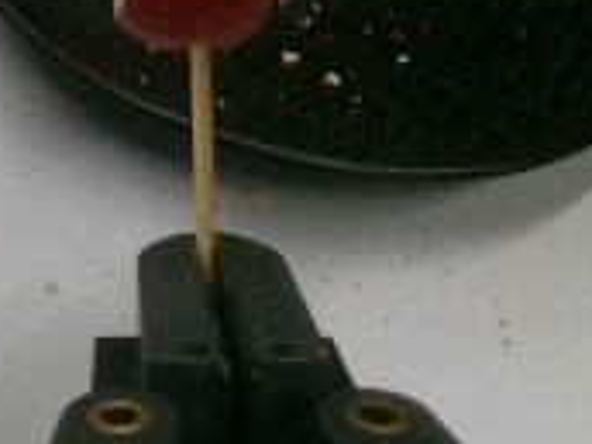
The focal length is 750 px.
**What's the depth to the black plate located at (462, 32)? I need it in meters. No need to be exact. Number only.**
0.25

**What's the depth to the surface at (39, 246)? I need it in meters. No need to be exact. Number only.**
0.16

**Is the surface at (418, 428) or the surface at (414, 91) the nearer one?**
surface at (418, 428)

